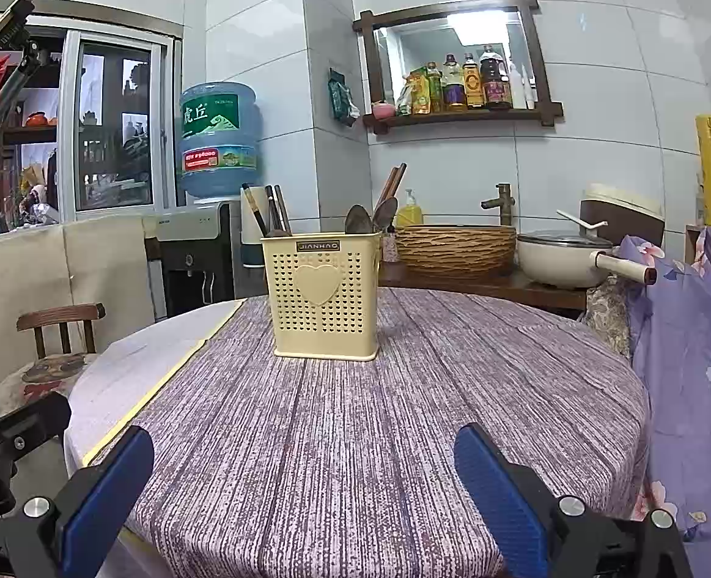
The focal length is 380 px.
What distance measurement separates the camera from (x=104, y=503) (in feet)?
0.214

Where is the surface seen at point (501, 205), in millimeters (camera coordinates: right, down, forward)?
(501, -285, 1193)

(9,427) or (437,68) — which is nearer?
(9,427)

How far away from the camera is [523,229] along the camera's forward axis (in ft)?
4.124

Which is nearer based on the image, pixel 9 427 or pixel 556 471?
pixel 9 427

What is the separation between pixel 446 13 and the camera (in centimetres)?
114.9

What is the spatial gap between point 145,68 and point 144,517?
148.7 cm

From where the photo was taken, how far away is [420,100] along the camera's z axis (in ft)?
4.088

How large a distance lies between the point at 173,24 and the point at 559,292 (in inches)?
63.29

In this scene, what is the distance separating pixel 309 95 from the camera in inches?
43.21

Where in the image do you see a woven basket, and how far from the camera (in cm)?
[454,248], 97.5 cm

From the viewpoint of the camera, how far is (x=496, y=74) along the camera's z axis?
42.61 inches

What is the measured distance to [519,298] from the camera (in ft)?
2.876

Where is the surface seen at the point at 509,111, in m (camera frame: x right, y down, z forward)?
(0.543, -0.609, 1.114)

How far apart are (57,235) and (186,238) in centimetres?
40.8

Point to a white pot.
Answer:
(566, 259)

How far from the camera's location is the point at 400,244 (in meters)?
1.100

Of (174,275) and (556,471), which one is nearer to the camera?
(556,471)

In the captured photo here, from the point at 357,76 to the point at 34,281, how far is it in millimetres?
1379
